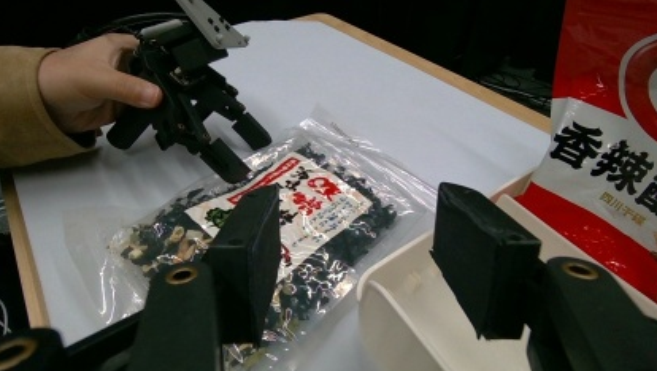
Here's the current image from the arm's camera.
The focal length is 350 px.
The surface at (476, 259) and the surface at (183, 159): which of them is farther from the lens? Reply in plain English.

The surface at (183, 159), I'd say.

I need to know: is the surface at (207, 235) nearer the camera than the surface at (608, 40) is?

No.

How far into the scene is the surface at (424, 295), counting from the camera? Reply in plain English.

Somewhere near 25.0cm.

What's the distance to the surface at (321, 335) from the camera position? Reply in plain English.

Roughly 23.2cm from the viewpoint.

Work out how far the surface at (411, 262) is from the camera's viewpoint. Reply in plain English.

Roughly 23.5cm from the viewpoint.

How far are the surface at (608, 40) and the surface at (321, 335) from each other? Reply in plain English.

Around 24.6cm.

